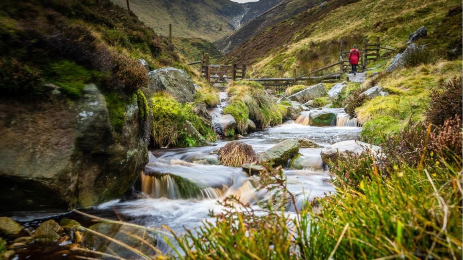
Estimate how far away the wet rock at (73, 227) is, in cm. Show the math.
Opposite edges: (59, 222), (84, 232)
Real span: about 35.7 cm
Span in the image = sqrt((84 - 59)^2 + (232 - 222)^2) = 27 px
Focal length: about 270 px
Distance from the camera = focal length * real span / span in the image = 270 * 35.7 / 27 = 357.0 cm
